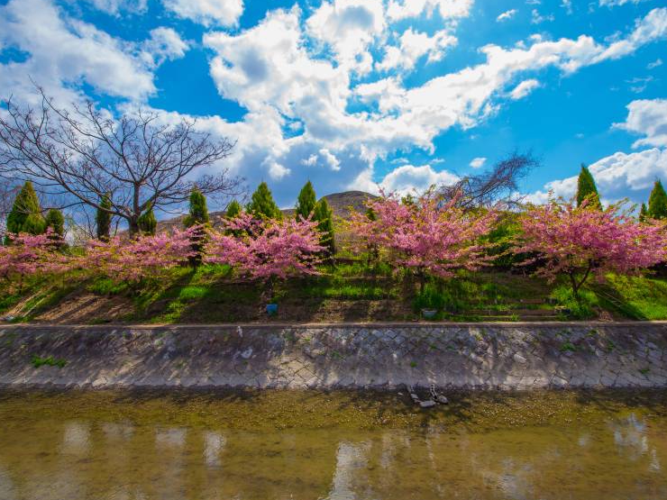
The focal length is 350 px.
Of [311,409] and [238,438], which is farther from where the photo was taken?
[311,409]

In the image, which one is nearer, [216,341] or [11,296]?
[216,341]

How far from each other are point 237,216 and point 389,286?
8216mm

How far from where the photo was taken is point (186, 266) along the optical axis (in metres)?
17.4

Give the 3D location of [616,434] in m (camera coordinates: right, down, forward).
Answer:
(5.43, 3.57, 6.39)

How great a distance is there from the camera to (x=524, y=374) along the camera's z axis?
9.25m

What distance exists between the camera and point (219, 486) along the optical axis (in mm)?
5135

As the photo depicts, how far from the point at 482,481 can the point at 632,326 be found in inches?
373

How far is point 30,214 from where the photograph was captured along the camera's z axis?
20.2m

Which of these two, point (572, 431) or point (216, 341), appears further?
point (216, 341)

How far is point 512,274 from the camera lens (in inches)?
620

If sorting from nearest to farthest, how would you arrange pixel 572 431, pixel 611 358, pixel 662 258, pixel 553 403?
1. pixel 572 431
2. pixel 553 403
3. pixel 611 358
4. pixel 662 258

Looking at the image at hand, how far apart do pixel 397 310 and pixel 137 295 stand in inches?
433

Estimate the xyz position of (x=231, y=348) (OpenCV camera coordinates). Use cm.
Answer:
(-318, 311, 1086)

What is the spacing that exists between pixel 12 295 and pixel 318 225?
15.2m

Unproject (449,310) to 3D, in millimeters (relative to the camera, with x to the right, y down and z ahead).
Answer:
(4280, 2274, 12654)

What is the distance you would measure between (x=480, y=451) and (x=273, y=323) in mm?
7714

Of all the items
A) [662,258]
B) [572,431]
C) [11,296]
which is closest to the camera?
[572,431]

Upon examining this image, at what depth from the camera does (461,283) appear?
577 inches

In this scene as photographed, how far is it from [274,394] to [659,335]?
39.0ft

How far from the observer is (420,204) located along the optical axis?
14.4 m

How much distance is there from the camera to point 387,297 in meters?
13.6

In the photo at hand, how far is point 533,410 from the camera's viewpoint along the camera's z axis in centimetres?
760
